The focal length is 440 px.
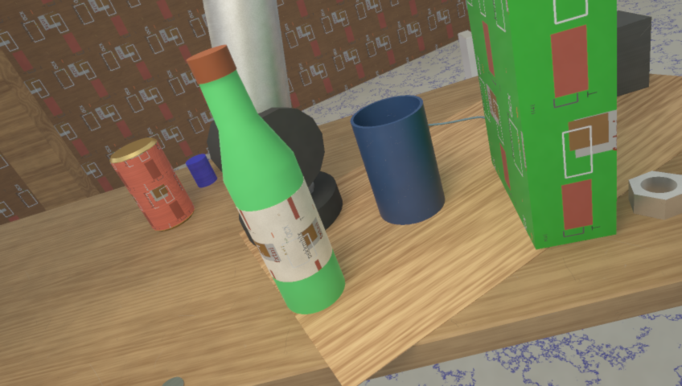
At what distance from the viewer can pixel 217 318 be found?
42.6cm

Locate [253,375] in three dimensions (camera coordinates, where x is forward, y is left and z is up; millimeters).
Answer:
(351, 70, -147)

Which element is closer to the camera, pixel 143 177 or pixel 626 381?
pixel 143 177

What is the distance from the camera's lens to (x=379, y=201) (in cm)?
46.4

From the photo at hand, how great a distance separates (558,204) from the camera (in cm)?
34.6

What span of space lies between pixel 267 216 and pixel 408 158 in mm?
155

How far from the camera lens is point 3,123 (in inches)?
57.05

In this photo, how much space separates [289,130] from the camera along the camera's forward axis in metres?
0.45

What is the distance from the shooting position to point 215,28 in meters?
0.42

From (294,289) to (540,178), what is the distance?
8.64 inches

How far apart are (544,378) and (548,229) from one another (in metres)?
0.99

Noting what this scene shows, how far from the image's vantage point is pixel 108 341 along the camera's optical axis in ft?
1.47

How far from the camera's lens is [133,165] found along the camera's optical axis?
22.41 inches

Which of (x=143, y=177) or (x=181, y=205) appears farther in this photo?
(x=181, y=205)

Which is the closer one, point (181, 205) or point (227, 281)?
point (227, 281)

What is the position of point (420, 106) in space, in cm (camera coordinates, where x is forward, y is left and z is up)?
(41.4, -7.5, 8.2)

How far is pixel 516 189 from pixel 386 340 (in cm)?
17.8
